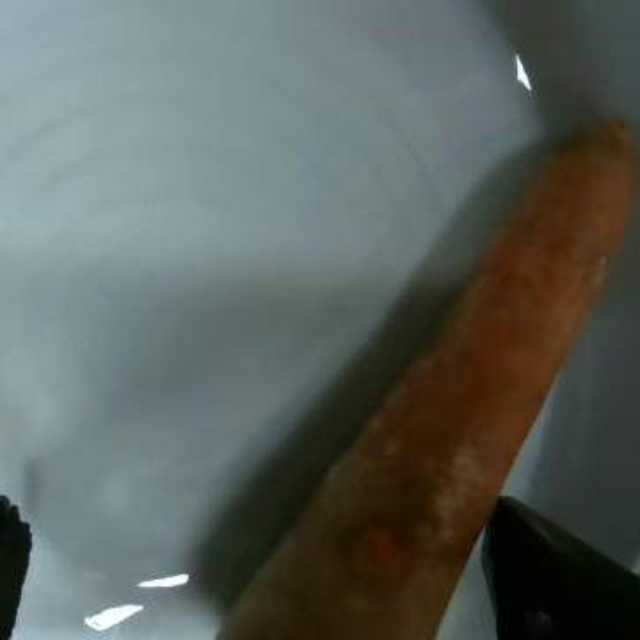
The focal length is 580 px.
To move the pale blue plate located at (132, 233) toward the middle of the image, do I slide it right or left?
right
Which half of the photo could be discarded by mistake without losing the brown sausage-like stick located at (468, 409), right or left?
left
